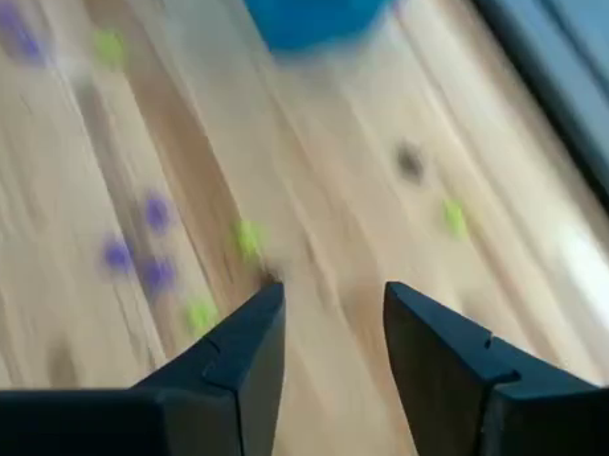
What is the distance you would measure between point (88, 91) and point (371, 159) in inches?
9.75

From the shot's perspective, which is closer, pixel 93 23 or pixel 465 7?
pixel 93 23

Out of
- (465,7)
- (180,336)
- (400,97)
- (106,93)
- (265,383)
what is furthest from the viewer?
(465,7)

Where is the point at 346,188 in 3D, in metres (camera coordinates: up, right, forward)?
(0.034, 0.036, 0.368)

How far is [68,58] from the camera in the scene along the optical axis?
0.360 metres

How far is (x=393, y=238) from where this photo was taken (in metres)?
0.362

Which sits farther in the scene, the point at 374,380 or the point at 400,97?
the point at 400,97

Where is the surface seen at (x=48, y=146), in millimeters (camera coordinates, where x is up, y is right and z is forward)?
(65, -202, 334)

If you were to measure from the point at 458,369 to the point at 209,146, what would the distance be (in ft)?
1.057

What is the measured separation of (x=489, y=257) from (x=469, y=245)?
20 mm

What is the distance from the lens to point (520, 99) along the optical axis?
0.434 meters

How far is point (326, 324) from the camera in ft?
1.081

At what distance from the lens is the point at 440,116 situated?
409 millimetres

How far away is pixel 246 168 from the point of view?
35.8cm

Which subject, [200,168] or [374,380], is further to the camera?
[200,168]

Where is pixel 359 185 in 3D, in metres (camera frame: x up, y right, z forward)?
(0.037, 0.048, 0.372)

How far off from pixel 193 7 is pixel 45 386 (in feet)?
1.123

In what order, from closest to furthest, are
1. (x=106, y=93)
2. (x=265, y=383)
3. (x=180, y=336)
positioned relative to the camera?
(x=265, y=383) → (x=180, y=336) → (x=106, y=93)

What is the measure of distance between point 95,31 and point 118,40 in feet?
0.070

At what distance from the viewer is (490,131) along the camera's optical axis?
415mm

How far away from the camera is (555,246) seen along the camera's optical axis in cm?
38.7

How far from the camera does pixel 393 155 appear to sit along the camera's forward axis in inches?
15.25

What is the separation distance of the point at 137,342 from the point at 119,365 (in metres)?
0.018
